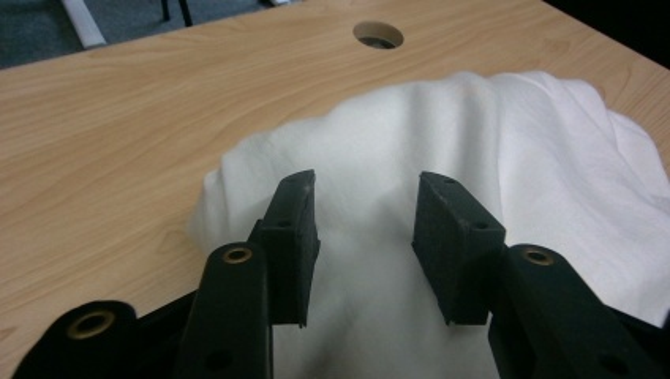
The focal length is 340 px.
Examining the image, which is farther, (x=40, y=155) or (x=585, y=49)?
(x=585, y=49)

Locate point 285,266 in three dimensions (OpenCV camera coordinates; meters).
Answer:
(-0.011, 0.018, 0.079)

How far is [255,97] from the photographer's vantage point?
0.845 feet

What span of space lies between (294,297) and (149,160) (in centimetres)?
17.4

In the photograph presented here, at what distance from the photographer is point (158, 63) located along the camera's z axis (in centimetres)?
26.9

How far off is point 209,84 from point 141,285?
15.7 centimetres

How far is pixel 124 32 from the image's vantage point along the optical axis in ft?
4.193

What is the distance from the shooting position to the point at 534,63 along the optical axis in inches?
13.04

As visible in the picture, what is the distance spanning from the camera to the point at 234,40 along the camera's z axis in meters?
0.298

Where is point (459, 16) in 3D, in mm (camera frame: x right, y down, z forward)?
(137, -188, 370)

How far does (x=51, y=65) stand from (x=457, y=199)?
1.020ft

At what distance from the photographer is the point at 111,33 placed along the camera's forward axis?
1262mm

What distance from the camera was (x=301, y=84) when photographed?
0.892 ft

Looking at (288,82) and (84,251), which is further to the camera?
(288,82)

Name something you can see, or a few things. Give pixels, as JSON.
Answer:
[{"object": "cloth", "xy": [508, 150]}]

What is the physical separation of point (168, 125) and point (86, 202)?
0.070 m

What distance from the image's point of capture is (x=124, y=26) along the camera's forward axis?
4.266 ft

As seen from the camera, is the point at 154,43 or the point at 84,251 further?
the point at 154,43
